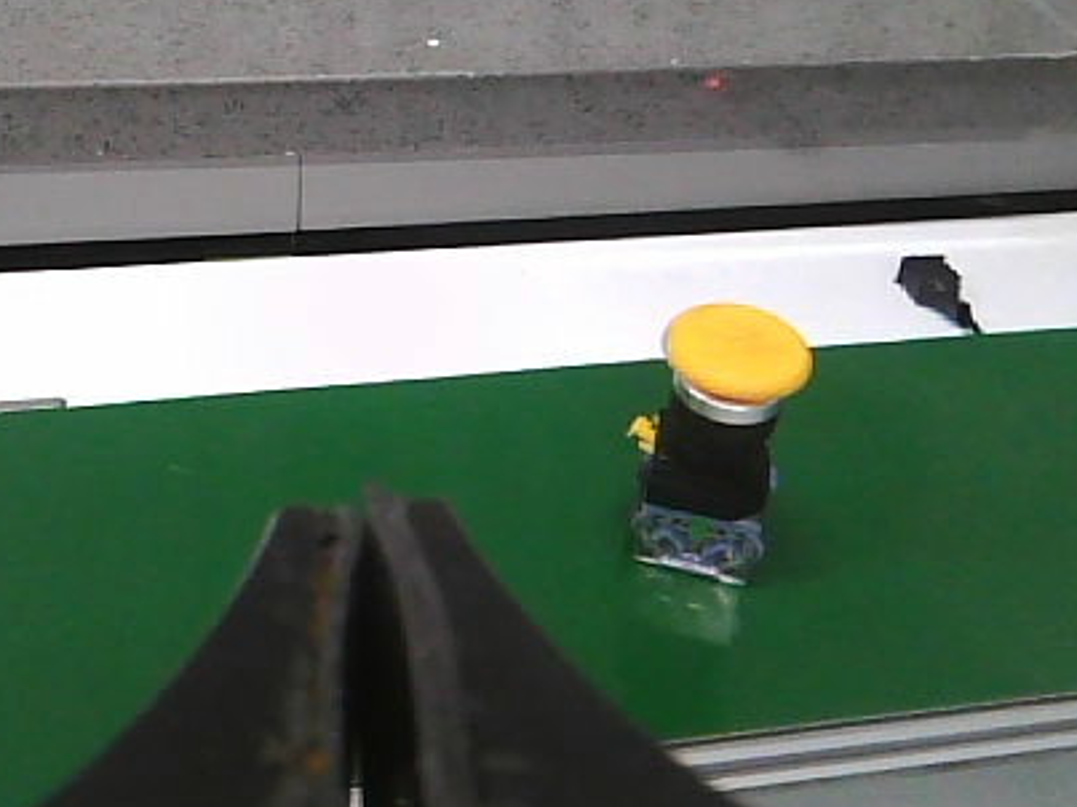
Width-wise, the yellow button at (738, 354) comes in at 3.7cm.
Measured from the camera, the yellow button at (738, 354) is 34.9cm away.
